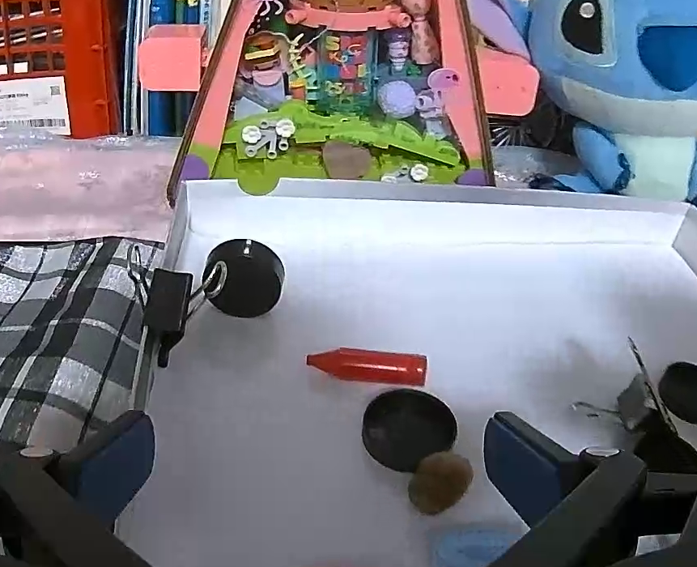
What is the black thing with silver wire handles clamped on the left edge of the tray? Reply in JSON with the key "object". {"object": "binder clip"}
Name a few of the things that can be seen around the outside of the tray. Blue plush toy, red crate, checked cloth, colourful playset
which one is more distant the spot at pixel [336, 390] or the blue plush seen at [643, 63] The blue plush seen at [643, 63] lies farther out.
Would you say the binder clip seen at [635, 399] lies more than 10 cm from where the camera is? yes
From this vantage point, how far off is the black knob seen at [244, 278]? Approximately 24.3 cm.
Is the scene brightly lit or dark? Brightly lit
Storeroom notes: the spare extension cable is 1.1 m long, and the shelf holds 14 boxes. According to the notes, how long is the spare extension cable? 1.1 m
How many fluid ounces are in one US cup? 8 fluid ounces
